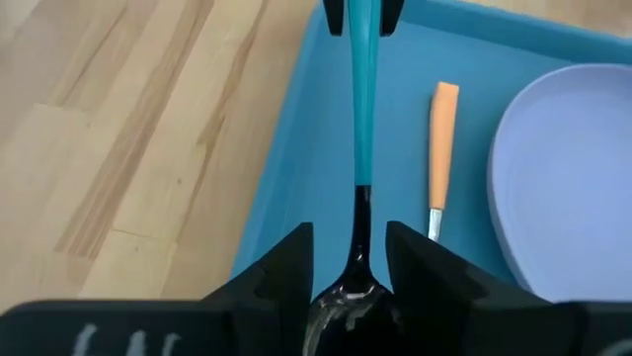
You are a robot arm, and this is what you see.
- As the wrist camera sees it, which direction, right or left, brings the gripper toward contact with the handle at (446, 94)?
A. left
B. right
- B
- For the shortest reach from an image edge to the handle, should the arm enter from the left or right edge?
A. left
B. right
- B
